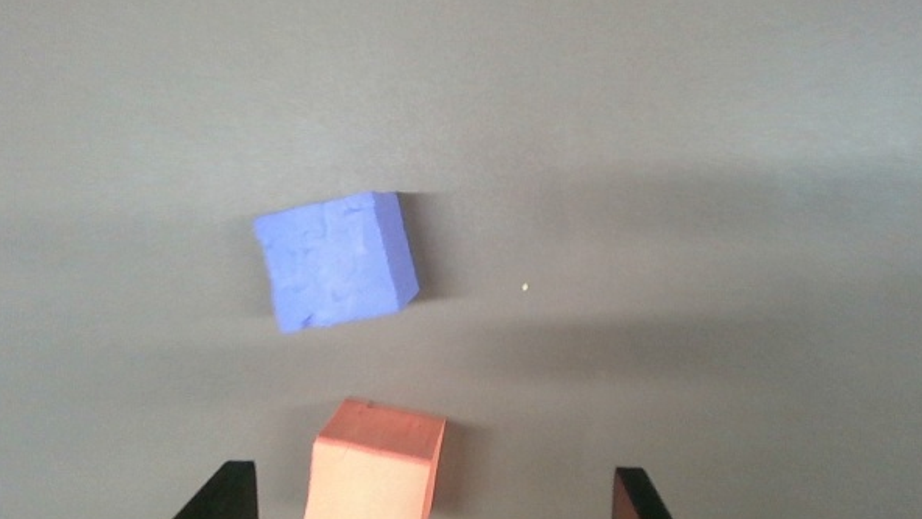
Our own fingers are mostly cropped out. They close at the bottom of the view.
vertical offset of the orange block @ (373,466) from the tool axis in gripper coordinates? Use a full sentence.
For the arm to point straight at the orange block @ (373,466), its up/down shift in gripper coordinates is 4.9 centimetres down.
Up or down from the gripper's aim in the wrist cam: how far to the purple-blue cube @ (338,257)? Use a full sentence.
The up/down move of the end effector in its own frame that lines it up with the purple-blue cube @ (338,257) is 5.8 centimetres up.
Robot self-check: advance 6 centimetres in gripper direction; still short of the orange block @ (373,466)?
yes
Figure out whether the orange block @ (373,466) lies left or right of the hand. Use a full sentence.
Relative to the end effector, the orange block @ (373,466) falls on the left.
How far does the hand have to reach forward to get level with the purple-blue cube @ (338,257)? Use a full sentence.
The forward offset of the purple-blue cube @ (338,257) from the gripper's fingertips along the tool axis is 12.9 centimetres.
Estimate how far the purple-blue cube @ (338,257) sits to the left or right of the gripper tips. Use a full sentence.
The TCP must translate sideways to align with the purple-blue cube @ (338,257), by 5.4 centimetres to the left.
